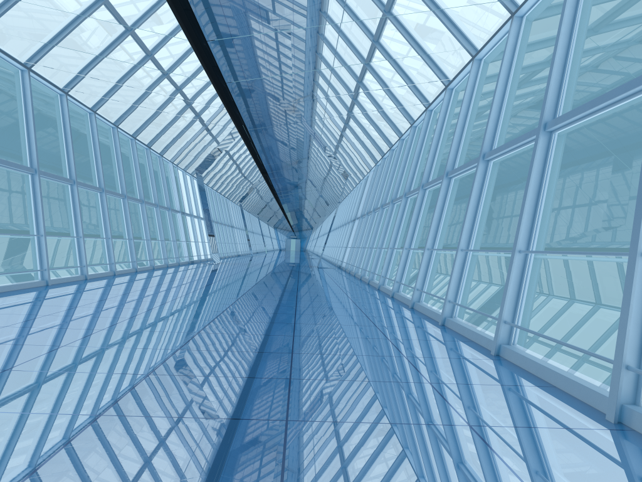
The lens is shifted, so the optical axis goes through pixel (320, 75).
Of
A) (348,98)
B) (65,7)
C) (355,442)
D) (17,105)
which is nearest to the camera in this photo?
(355,442)

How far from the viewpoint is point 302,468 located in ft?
7.50

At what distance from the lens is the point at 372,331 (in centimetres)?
619

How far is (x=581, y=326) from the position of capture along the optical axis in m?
29.9

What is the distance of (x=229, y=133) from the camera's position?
1372cm

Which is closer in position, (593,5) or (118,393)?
(118,393)

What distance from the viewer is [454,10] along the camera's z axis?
774 centimetres

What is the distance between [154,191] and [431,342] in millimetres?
17243

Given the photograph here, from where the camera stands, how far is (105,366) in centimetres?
400

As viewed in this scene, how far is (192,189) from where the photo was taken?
2533 centimetres

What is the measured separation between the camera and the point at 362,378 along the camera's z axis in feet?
12.8

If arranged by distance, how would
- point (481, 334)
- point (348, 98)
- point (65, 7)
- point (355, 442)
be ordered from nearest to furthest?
1. point (355, 442)
2. point (481, 334)
3. point (65, 7)
4. point (348, 98)

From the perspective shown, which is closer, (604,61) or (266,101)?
(266,101)

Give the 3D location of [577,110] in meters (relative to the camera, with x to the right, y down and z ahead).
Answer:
(2.43, 0.34, 5.04)

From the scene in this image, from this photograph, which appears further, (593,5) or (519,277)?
(593,5)

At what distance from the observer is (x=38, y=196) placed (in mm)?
11054

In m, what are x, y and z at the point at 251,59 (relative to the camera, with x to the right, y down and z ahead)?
(-1.09, -0.24, 8.31)

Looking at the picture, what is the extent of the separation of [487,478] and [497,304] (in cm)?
2490

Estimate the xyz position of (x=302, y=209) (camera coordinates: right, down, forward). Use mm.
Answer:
(-1563, 11359, 44870)

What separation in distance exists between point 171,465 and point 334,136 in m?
13.4

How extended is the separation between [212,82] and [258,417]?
269 inches

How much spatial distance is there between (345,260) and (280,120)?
45.6 feet

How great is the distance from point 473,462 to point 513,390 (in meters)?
1.54
